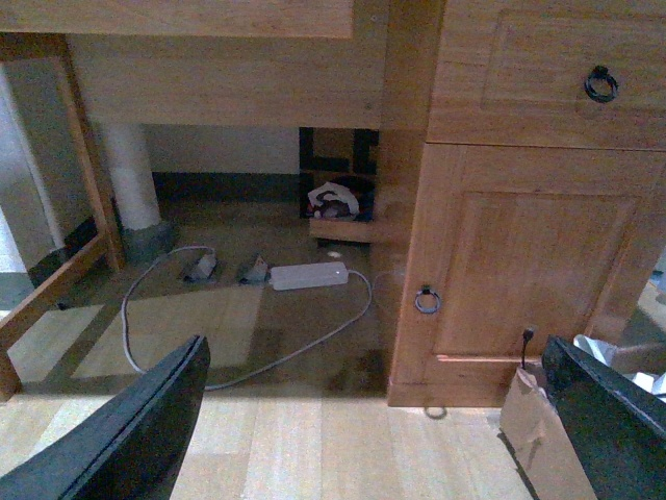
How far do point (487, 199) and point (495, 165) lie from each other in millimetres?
53

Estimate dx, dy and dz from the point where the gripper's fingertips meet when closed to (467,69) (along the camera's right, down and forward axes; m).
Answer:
(0.160, -0.255, 0.414)

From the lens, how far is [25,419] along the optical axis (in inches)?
29.51

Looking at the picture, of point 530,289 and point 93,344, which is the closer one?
point 530,289

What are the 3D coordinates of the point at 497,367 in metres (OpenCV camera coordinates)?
(0.306, 0.209, 0.768)

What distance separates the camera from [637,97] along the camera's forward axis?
53.3 centimetres

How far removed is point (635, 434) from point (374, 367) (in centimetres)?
82.7

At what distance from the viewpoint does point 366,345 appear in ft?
3.038

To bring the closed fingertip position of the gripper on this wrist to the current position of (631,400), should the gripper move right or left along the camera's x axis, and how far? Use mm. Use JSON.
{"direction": "right", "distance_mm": 47}

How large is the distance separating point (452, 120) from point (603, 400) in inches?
20.50

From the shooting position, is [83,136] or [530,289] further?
[83,136]

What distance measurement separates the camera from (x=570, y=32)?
49.7cm

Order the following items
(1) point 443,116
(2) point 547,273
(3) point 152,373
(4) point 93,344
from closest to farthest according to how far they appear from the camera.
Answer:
1. (3) point 152,373
2. (1) point 443,116
3. (2) point 547,273
4. (4) point 93,344

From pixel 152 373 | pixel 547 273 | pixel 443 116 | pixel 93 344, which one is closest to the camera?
pixel 152 373

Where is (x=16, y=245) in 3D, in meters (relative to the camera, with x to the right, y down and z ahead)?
(-0.698, -0.022, 0.903)

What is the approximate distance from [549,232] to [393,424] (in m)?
0.429

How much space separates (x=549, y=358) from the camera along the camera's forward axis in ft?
0.329

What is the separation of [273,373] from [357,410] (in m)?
0.194

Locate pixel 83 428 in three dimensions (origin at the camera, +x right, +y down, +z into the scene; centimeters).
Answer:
(-4.2, 2.9, 6.9)

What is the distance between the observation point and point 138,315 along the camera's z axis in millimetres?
978

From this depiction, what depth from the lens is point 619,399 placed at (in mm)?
77

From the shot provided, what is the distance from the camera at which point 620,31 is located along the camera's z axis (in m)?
0.498

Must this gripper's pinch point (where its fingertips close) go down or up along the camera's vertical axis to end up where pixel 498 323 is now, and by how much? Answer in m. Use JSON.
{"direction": "down", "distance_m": 0.098}

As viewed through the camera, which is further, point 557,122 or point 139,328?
point 139,328

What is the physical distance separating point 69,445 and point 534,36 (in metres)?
0.596

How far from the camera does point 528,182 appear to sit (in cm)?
59.7

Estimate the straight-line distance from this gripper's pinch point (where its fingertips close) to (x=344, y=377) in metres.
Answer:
0.788
